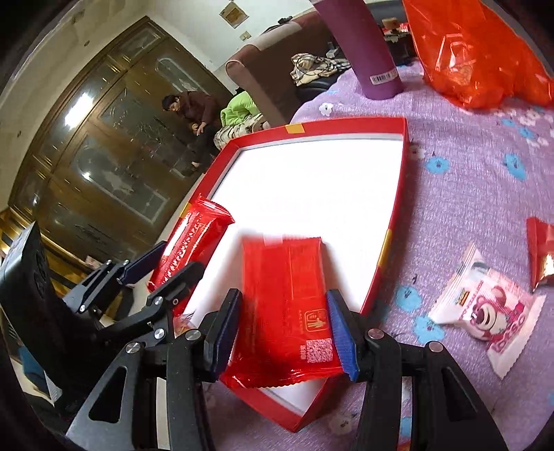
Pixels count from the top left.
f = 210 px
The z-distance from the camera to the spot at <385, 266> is 0.134 metres.
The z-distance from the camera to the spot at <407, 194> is 0.148 metres.
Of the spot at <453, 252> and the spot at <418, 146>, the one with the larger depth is the spot at <418, 146>.
